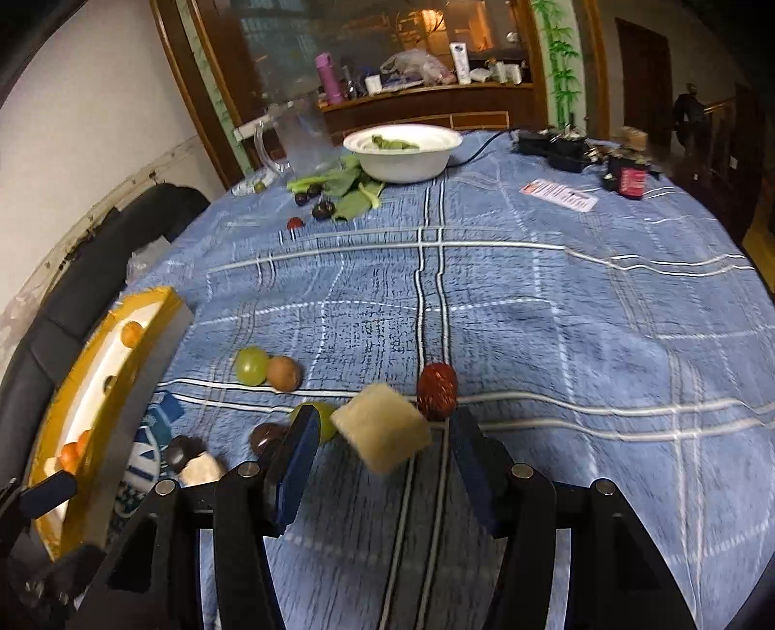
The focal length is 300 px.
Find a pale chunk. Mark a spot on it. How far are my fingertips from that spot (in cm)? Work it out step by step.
Where the fingertips would meet: at (385, 416), depth: about 12.9 cm
Pale chunk: at (383, 427), depth: about 11.8 cm
Forward = object depth - fingertip depth = 11.8 - 12.9 = -1.1 cm
Right of the fingertips: about -0.1 cm
Down from the fingertips: about 0.2 cm
Distance = sqrt(forward^2 + right^2 + down^2) = sqrt((-1.1)^2 + (-0.1)^2 + 0.2^2) = 1.1 cm
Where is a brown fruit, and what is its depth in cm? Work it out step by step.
Position in the image: (284, 372)
Opposite edges: (281, 391), (286, 356)
Apparent span = sqrt((286 - 281)^2 + (391 - 356)^2) = 35 px
Actual span: about 2.1 cm
Depth = focal length * actual span / apparent span = 300 * 2.1 / 35 = 18.0 cm
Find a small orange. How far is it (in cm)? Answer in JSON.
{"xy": [133, 329], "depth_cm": 25.1}
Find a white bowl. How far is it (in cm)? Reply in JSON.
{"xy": [386, 165], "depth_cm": 30.6}
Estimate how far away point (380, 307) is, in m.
0.20
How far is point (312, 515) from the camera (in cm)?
12.4
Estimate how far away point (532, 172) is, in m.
0.31
